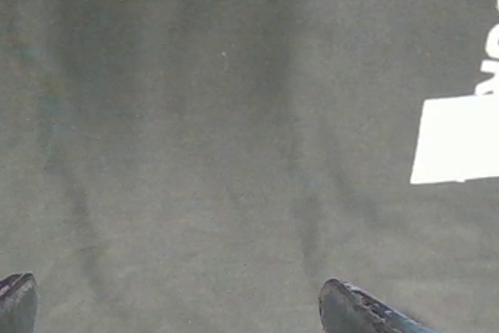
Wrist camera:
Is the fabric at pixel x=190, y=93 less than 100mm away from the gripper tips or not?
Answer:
Yep.
